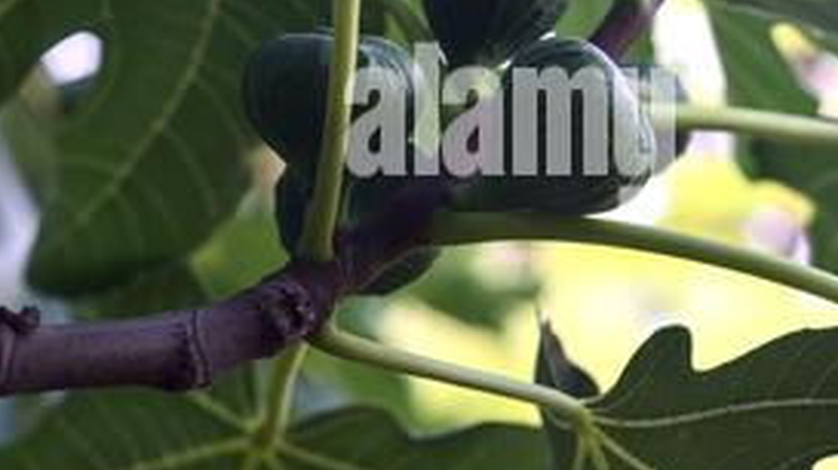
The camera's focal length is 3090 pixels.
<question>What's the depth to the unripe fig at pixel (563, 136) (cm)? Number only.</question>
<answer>59.9</answer>
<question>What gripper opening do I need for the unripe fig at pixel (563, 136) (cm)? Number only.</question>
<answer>3.6</answer>
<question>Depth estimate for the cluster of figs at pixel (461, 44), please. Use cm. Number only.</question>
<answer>63.0</answer>
